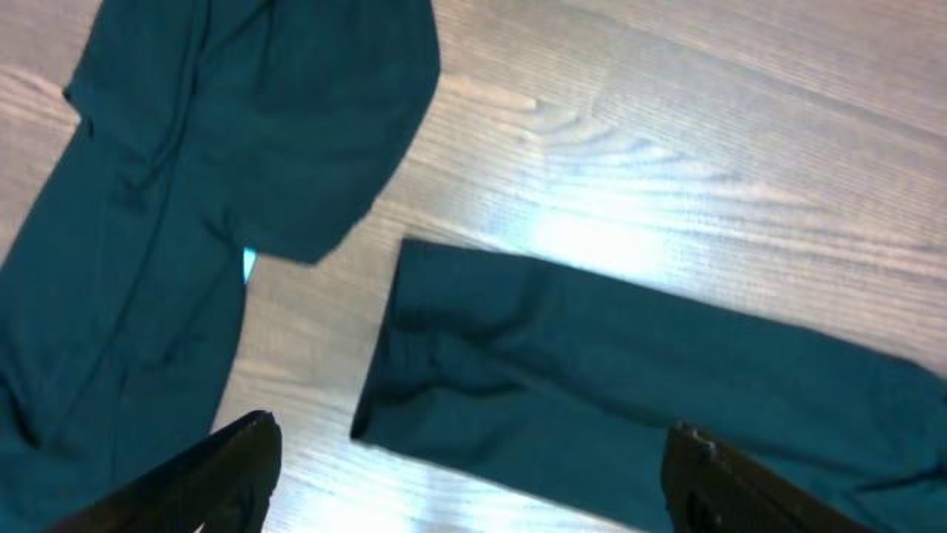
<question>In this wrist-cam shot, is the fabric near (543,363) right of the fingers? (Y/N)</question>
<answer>Y</answer>
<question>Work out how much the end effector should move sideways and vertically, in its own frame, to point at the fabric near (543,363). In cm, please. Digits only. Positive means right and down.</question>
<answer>(5.7, 17.3)</answer>
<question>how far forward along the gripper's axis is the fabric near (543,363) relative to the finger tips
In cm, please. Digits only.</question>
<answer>25.0</answer>
